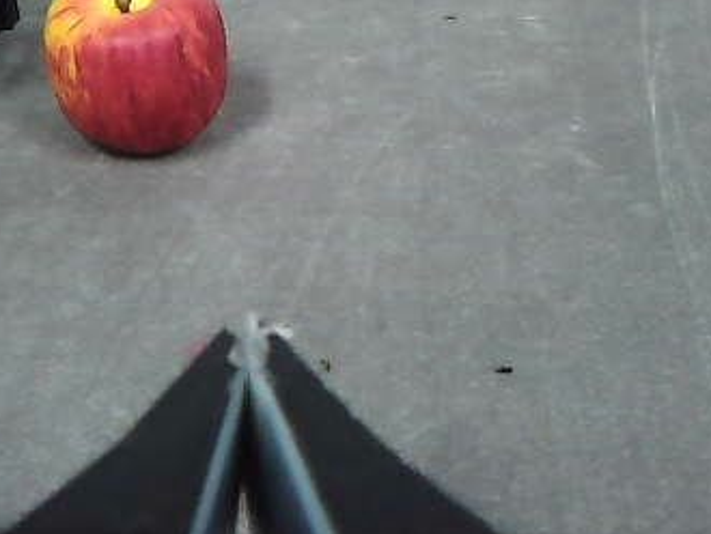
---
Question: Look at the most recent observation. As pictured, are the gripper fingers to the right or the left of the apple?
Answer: right

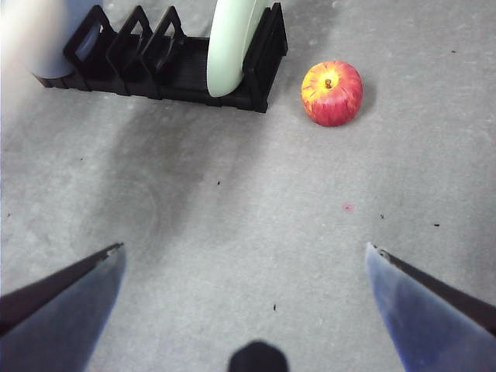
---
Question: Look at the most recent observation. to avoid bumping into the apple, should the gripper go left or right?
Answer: left

